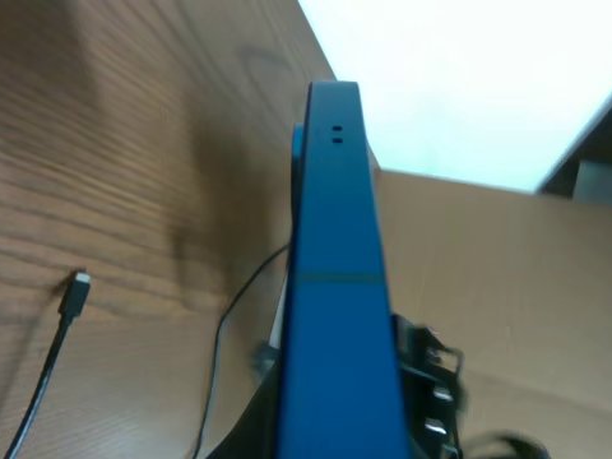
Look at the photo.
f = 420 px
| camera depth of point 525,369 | 81 centimeters |
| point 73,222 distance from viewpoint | 26 centimeters |
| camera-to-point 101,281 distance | 29 centimeters |
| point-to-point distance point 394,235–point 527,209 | 29 centimeters |
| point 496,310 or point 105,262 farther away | Point 496,310 |
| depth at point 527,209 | 87 centimeters |
